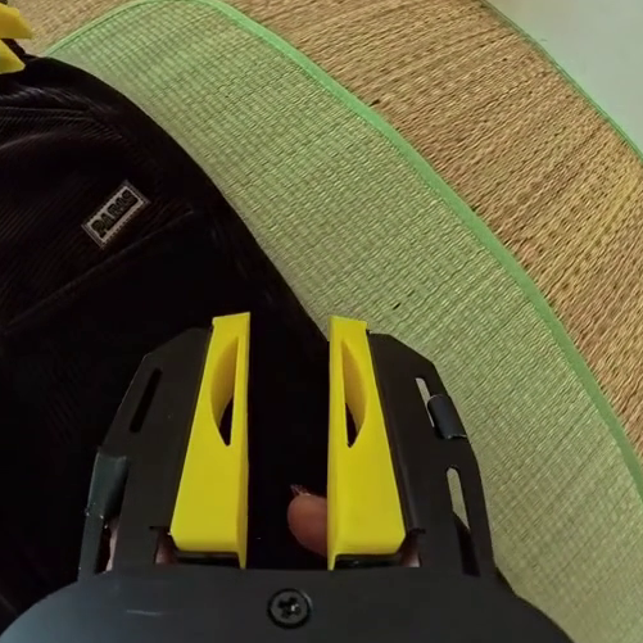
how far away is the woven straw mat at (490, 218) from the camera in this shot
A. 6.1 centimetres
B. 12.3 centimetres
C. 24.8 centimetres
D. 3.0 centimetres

C.

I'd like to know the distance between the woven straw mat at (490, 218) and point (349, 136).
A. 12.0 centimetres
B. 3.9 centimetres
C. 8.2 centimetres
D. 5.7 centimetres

A.

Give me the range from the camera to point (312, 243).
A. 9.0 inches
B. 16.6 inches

A.

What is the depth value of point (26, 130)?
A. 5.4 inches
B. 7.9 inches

B.

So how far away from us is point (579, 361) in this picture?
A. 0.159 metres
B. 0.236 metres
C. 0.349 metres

B.

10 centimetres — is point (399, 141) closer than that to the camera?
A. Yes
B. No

B.

